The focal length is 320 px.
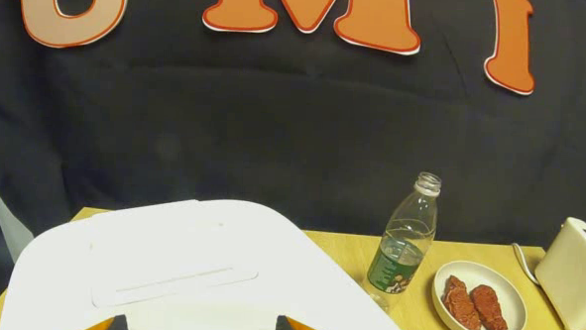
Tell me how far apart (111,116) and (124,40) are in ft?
0.595

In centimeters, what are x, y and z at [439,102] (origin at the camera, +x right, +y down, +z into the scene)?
(28.6, -14.1, 55.2)

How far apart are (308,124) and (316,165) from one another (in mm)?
91

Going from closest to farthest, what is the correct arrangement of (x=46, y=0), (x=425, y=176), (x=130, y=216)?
(x=130, y=216), (x=425, y=176), (x=46, y=0)

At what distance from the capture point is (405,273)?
362 mm

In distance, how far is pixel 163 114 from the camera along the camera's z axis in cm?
54.6

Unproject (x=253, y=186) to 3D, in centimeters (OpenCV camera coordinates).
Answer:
(-7.7, 4.8, 61.2)

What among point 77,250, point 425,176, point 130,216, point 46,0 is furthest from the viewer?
point 46,0

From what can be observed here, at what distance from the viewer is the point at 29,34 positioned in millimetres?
457

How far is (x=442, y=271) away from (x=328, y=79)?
0.413 meters

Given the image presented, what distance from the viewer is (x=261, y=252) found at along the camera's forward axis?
219 millimetres

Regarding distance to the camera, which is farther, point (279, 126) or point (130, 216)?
point (279, 126)

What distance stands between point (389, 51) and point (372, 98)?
0.104 meters

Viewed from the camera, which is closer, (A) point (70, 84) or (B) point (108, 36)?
(B) point (108, 36)

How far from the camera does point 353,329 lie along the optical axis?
0.518 feet

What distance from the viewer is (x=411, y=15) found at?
47.9 cm

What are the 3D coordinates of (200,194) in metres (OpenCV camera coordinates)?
(-0.187, 0.068, 0.624)

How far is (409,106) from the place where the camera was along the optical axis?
21.76 inches

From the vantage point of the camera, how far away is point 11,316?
0.110 m

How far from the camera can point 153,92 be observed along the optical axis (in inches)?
20.74

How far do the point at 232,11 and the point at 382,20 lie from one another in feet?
0.812

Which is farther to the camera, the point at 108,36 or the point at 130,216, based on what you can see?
the point at 108,36

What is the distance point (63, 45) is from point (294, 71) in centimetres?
45.4
